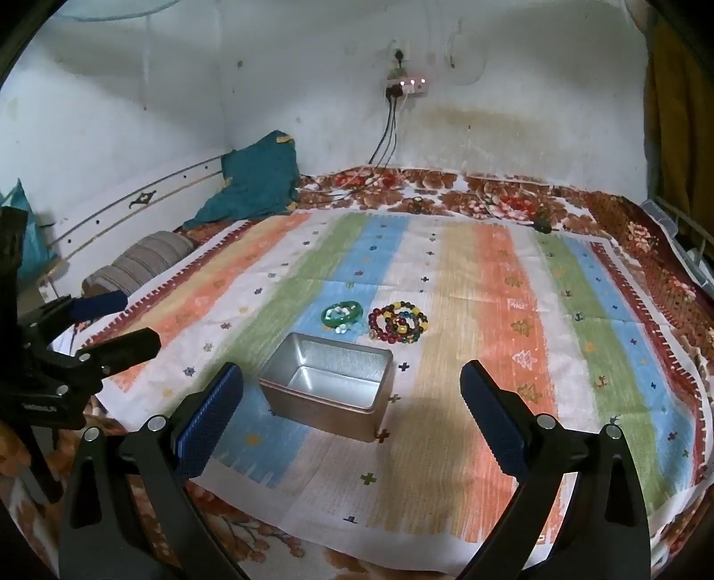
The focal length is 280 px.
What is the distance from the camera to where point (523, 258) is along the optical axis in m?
0.580

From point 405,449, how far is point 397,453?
1.1cm

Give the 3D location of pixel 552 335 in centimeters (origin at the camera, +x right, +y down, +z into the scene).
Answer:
(33.1, 7.5, 37.4)

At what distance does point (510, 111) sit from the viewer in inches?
30.11

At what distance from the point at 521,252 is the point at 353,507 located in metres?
0.658

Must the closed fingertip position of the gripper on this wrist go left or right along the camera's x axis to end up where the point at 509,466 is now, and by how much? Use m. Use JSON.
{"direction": "right", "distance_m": 0.047}

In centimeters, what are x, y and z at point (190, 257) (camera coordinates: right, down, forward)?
(-52.7, -10.7, 75.5)

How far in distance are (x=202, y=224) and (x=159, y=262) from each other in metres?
0.308

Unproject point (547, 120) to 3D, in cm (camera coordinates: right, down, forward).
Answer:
(74.4, -66.7, 71.6)

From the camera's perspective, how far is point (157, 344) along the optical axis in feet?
0.397

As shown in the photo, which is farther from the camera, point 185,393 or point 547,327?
point 547,327

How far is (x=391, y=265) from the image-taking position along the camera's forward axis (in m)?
0.599

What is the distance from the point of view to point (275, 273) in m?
0.611

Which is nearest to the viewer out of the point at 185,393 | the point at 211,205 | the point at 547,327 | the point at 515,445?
the point at 515,445

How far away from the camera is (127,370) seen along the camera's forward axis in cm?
36.3

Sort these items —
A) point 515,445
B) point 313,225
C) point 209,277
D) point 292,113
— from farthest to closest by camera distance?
point 292,113 → point 313,225 → point 209,277 → point 515,445

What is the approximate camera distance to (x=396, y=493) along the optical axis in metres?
0.219

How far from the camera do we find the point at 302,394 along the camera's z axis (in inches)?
10.80

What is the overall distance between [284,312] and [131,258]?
1.965 feet

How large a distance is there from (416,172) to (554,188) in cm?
58.6

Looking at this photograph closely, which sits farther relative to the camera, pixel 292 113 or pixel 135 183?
pixel 292 113

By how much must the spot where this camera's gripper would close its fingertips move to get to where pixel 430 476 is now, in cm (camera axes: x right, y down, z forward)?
(7.6, 15.7, 10.3)

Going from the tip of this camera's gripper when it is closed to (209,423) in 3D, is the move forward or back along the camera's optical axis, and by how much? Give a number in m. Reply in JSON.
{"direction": "back", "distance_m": 0.053}

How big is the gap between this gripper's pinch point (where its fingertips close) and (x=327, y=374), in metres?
0.255

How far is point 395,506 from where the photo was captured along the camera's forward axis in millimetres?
206

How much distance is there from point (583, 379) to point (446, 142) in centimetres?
97.2

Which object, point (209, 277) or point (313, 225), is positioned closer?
point (209, 277)
